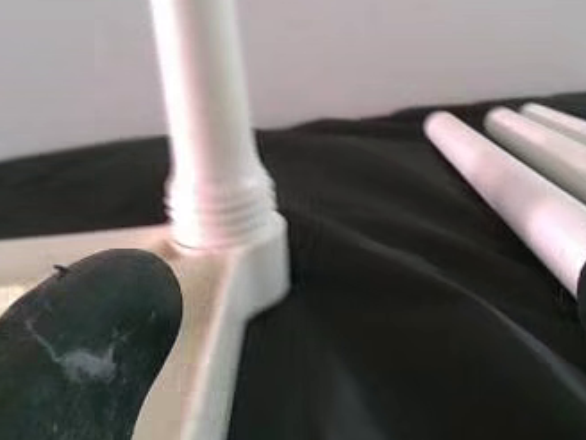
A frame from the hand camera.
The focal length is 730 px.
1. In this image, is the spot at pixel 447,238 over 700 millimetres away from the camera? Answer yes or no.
no
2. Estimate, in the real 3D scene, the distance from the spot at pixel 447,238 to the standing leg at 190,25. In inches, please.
roughly 6.5 inches
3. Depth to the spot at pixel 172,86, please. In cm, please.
Close to 32.8 centimetres.
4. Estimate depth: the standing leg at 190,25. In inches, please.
Estimated at 12.4 inches.
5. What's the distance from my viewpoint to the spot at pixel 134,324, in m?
That's 0.086 metres.
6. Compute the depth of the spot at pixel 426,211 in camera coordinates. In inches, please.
About 16.6 inches.
